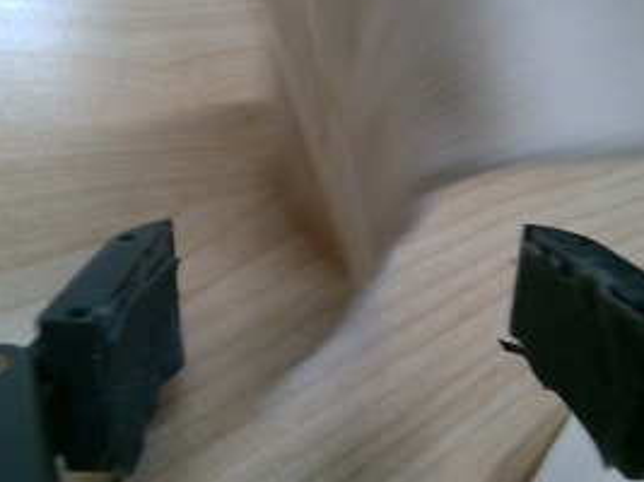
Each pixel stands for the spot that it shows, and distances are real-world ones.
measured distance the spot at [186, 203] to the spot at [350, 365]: 6 cm
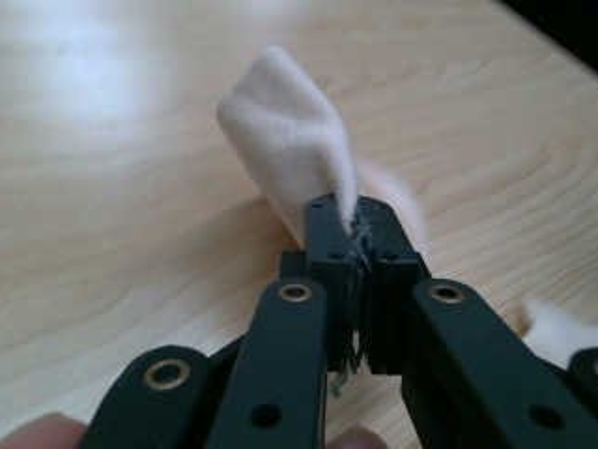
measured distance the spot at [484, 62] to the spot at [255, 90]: 30 cm
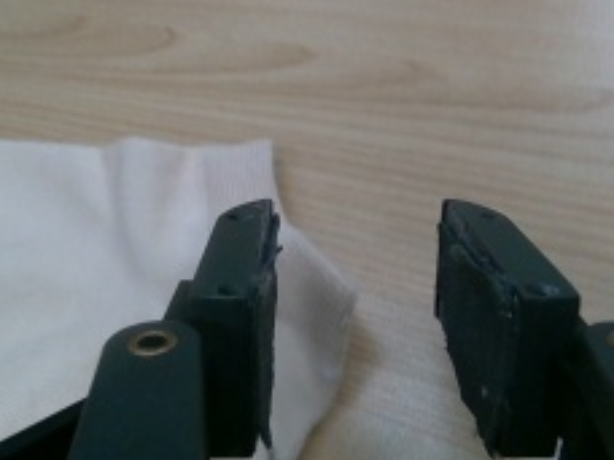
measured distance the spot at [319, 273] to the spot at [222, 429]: 6 cm
